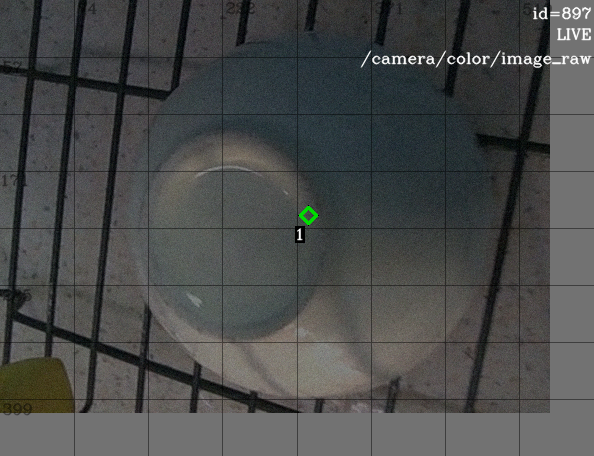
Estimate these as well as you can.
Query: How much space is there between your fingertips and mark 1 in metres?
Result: About 0.038 metres.
